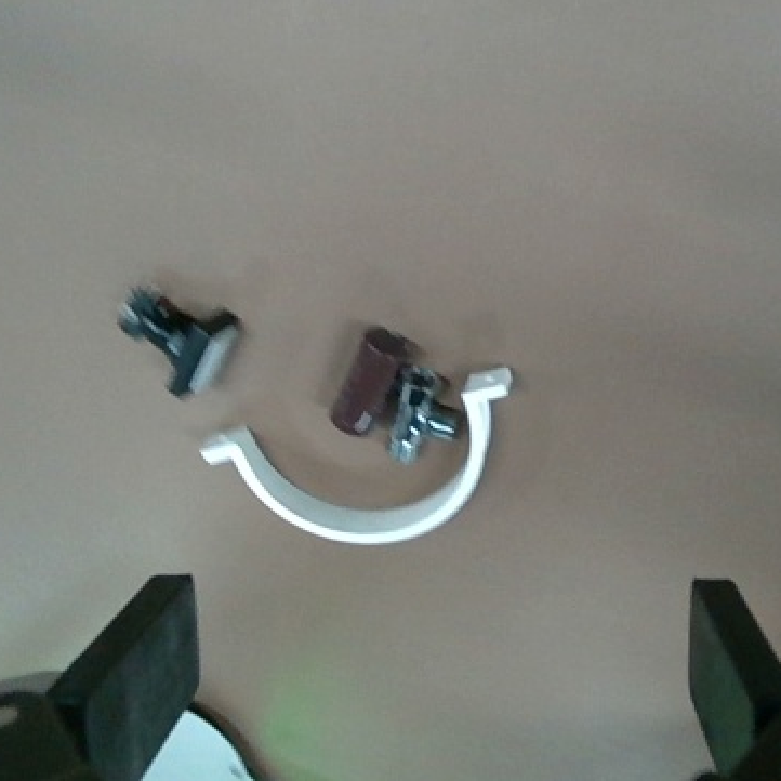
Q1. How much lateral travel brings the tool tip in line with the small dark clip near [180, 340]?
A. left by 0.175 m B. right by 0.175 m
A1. A. left by 0.175 m

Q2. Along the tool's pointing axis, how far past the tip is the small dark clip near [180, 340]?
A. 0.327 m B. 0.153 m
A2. A. 0.327 m

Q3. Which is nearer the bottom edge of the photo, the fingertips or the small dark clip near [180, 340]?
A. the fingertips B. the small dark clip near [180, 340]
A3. A. the fingertips

